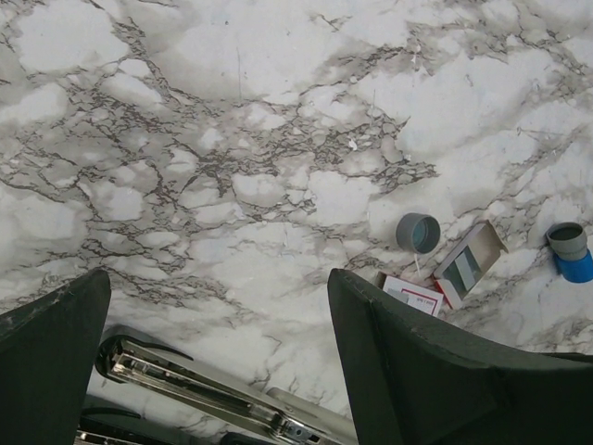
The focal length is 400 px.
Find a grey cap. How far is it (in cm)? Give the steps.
Position in the image: (418, 232)
Edges: (395, 230), (439, 237)
Apparent span = √((439 − 395)² + (237 − 230)²) = 45 px
Actual span ≈ 3.6 cm
Distance = focal length × actual span / apparent span = 400 × 3.6 / 45 = 32.0 cm
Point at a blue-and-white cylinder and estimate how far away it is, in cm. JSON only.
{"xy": [571, 252], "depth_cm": 38.7}
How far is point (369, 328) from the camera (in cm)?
10.6
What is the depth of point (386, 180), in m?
0.319
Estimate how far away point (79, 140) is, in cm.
23.3
